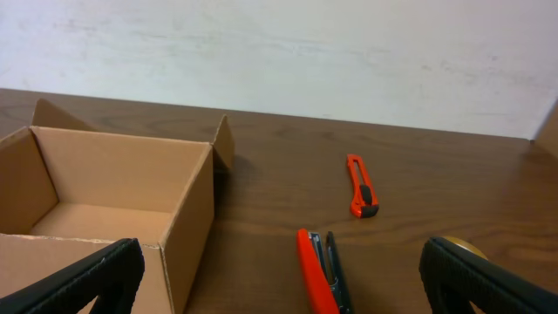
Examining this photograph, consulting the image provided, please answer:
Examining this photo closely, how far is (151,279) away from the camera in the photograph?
87 millimetres

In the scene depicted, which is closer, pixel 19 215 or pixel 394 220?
pixel 19 215

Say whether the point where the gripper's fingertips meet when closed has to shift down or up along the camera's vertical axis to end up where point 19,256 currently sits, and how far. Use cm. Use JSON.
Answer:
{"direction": "down", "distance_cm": 3.4}

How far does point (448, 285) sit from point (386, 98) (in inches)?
22.51

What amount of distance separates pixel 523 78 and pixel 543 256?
1.320 ft

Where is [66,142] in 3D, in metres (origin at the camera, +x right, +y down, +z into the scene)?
(-0.221, -0.014, 0.295)

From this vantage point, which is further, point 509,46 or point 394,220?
point 509,46

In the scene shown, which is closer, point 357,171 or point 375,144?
point 357,171

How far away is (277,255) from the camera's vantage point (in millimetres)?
298

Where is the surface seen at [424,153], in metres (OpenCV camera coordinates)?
(0.275, -0.005, 0.525)

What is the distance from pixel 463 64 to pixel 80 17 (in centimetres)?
74.3

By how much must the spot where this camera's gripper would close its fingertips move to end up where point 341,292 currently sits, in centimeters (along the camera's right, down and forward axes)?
(5.9, 9.0, 16.3)

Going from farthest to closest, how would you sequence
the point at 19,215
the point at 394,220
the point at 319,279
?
the point at 394,220 > the point at 19,215 > the point at 319,279

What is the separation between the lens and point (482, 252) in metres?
0.325

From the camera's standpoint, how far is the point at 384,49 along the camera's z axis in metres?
0.543

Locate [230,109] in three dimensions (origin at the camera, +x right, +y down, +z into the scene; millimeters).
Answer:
(-100, -100, 616)

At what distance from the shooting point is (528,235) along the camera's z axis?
0.357 metres

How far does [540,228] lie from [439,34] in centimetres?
36.1

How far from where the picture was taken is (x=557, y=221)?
0.386 meters

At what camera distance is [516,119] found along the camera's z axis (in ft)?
1.981

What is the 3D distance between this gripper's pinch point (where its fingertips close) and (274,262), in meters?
0.208

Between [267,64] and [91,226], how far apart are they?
0.408m

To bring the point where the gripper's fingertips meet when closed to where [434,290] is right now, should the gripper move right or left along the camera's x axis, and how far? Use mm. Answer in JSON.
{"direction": "right", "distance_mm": 47}

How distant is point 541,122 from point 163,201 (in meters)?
0.766

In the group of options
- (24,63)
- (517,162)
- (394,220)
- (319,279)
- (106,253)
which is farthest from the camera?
(24,63)

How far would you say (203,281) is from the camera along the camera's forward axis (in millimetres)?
265

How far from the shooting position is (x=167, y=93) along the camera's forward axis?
23.52 inches
